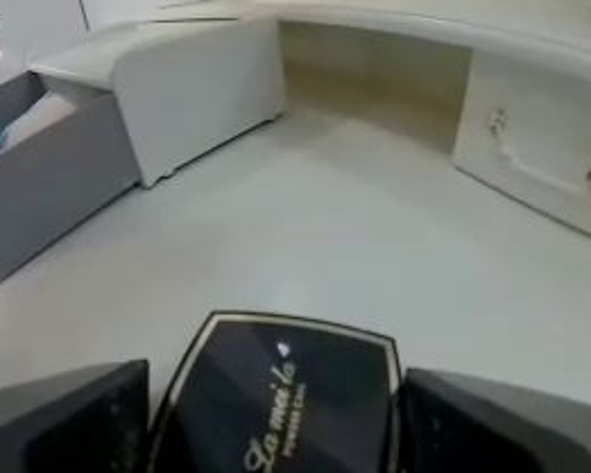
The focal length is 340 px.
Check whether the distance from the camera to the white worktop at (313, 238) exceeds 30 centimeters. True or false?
false
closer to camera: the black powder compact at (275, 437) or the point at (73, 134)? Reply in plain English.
The black powder compact at (275, 437).
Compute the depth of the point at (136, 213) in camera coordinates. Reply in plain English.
It's roughly 18.8 centimeters from the lens.
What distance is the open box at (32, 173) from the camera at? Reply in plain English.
I'd estimate 14.5 centimeters.
